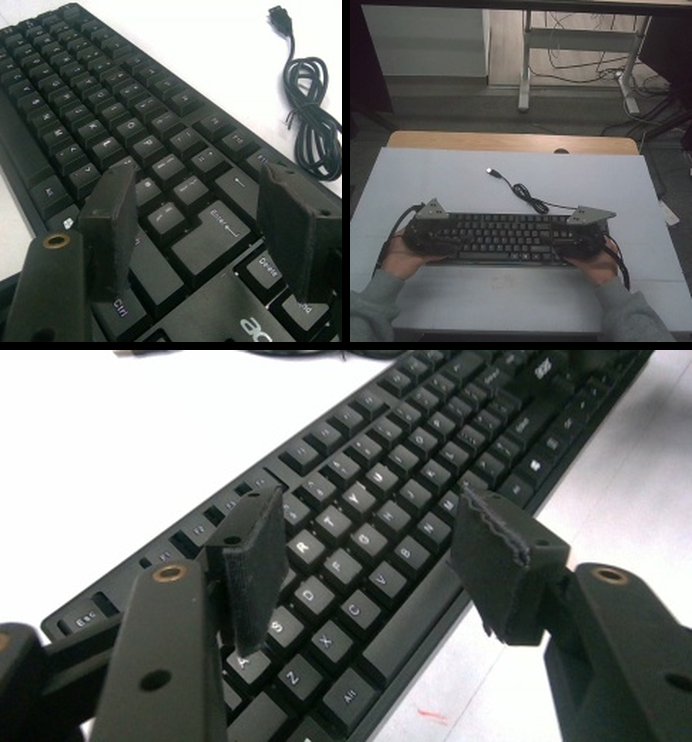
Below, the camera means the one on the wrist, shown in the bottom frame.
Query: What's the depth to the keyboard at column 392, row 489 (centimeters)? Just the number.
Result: 18.6
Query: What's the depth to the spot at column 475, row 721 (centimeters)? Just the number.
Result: 15.6
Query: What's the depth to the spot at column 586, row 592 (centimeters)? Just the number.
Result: 6.9
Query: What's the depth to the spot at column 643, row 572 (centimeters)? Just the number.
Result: 20.0
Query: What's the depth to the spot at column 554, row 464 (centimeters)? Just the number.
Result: 20.8
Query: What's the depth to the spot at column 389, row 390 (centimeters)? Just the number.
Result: 22.0
